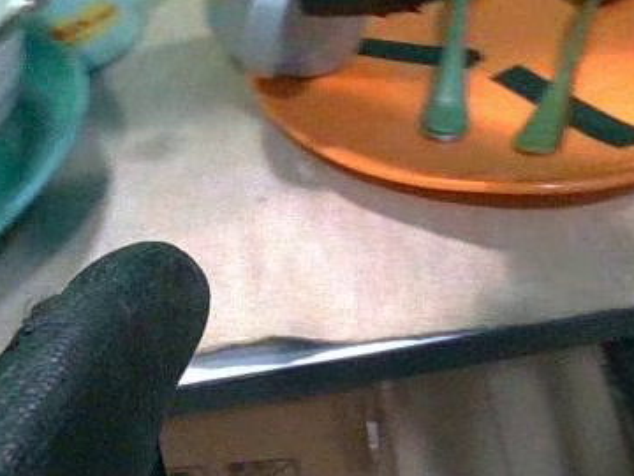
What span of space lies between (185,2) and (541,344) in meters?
0.291

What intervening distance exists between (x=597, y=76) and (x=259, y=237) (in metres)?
0.160

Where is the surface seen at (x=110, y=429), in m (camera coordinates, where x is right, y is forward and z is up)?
(-0.021, 0.073, -0.019)

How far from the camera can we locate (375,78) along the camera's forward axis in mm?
322

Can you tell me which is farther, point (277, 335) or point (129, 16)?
point (129, 16)

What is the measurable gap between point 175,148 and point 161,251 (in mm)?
229

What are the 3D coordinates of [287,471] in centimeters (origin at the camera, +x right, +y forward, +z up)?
(-1.9, 48.9, -15.8)

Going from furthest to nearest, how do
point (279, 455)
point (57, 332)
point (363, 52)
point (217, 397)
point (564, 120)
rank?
point (279, 455) > point (363, 52) > point (564, 120) > point (217, 397) > point (57, 332)

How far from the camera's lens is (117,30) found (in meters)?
0.376

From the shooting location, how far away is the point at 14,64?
27.6 centimetres

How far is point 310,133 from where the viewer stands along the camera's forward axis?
29.2 centimetres

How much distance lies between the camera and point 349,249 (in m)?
0.260

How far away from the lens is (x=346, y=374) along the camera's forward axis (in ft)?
0.763

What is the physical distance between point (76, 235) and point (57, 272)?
0.020 m

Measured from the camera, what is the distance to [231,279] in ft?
0.850

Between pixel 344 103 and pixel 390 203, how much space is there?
61 mm

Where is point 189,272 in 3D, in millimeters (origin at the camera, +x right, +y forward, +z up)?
(-18, 101, -5)

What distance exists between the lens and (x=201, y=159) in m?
0.310

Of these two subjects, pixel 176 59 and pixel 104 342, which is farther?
pixel 176 59

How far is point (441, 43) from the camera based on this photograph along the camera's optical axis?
0.336 metres

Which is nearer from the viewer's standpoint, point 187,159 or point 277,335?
point 277,335

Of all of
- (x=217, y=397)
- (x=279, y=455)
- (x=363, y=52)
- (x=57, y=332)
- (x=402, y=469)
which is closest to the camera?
(x=57, y=332)

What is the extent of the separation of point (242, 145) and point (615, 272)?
0.161 metres
